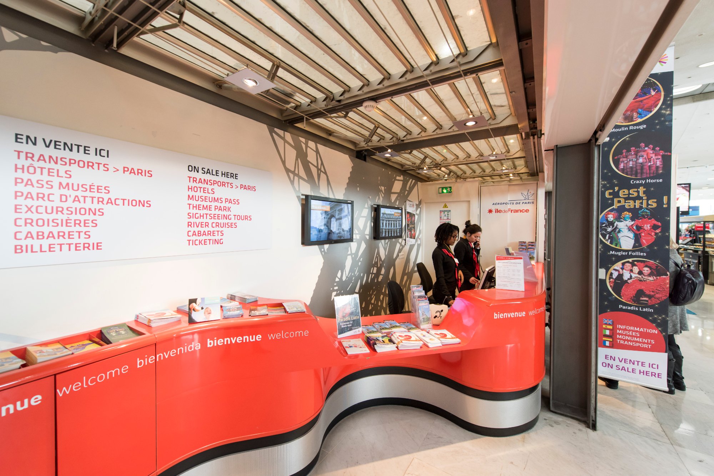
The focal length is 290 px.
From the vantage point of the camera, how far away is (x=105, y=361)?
1513 millimetres

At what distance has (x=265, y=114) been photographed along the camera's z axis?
10.5 ft

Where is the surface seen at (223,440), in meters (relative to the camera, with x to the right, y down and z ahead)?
(-0.85, 1.29, 1.88)

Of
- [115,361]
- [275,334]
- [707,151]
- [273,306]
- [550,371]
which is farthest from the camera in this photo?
[707,151]

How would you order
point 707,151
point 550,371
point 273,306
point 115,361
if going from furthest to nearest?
1. point 707,151
2. point 550,371
3. point 273,306
4. point 115,361

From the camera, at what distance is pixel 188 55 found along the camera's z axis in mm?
2238

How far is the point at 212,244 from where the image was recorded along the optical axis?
2592 millimetres

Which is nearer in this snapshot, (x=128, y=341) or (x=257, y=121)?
(x=128, y=341)

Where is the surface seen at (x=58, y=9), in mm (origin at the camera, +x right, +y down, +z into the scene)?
(-1832, -1402, 1800)

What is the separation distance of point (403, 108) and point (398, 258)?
11.8ft

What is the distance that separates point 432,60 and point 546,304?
10.6 ft

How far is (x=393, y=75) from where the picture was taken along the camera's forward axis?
2582 mm

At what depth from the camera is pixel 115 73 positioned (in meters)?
2.03

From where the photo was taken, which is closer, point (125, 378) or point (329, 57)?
point (125, 378)

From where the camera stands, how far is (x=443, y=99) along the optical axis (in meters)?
3.14

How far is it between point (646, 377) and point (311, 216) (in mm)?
3769

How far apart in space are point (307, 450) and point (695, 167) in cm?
1200

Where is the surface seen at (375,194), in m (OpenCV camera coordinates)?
(0.33, -0.79, 5.32)

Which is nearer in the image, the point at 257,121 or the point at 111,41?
the point at 111,41

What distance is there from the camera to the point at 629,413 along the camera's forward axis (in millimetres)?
2725

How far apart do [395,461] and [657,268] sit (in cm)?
289

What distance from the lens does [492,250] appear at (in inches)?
297

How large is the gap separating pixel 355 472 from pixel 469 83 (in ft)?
11.0
